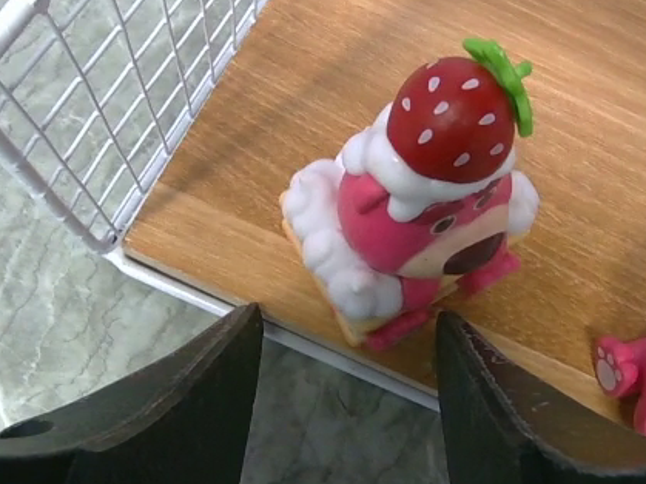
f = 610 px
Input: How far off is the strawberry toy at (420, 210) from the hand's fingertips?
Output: 5.2 centimetres
